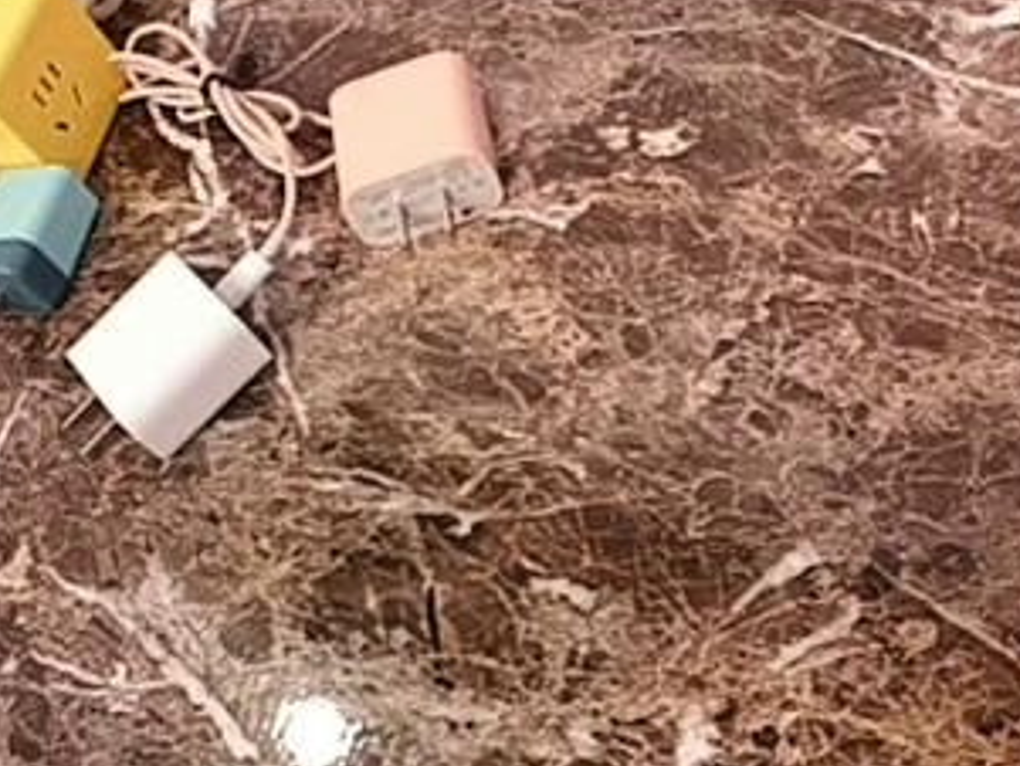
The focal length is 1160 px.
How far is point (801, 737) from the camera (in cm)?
23.5
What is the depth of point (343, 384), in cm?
30.8
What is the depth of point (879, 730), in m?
0.23
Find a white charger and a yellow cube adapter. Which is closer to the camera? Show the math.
White charger: at (167, 360), depth ≈ 29.7 cm
Yellow cube adapter: at (8, 83), depth ≈ 33.3 cm
Compare the depths: 29.7 < 33.3
Answer: white charger
